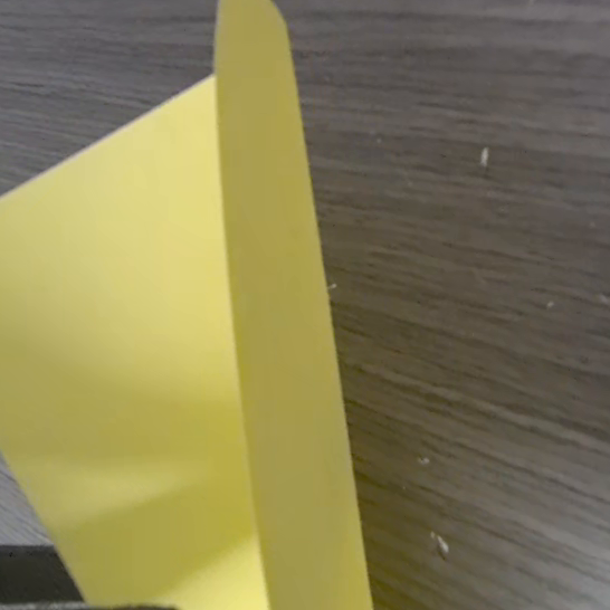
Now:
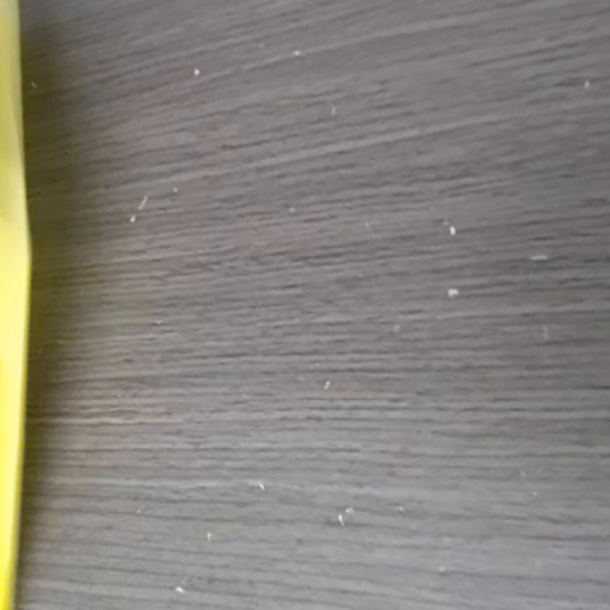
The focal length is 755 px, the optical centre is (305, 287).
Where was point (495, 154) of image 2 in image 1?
out of view
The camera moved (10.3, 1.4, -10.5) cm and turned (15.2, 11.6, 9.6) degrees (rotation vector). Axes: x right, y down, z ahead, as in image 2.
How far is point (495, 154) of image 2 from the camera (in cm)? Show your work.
Same point in image 1: out of view, so can't triangulate
Depth ~ 18.0 cm
